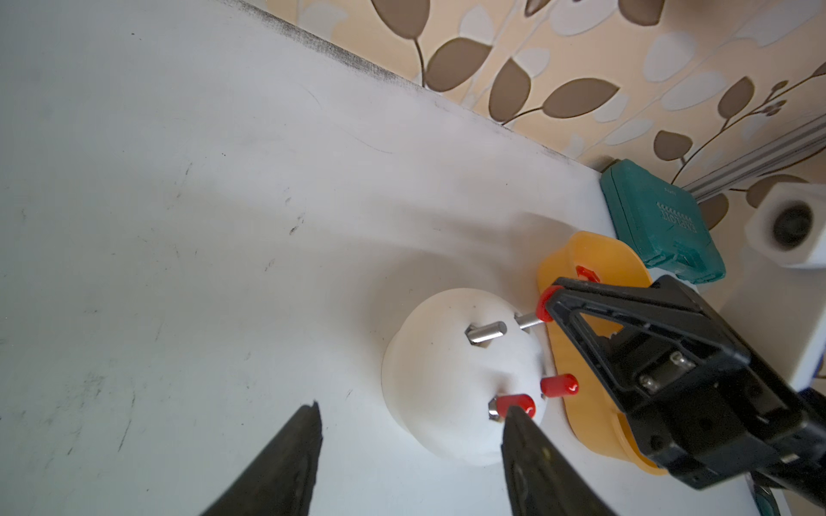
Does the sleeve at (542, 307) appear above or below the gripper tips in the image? In the image, the sleeve at (542, 307) is above the gripper tips.
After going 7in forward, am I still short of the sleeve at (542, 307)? nope
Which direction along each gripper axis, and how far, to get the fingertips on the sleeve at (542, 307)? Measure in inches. It's 3.3in right, 1.0in down and 3.6in forward in the gripper's frame.
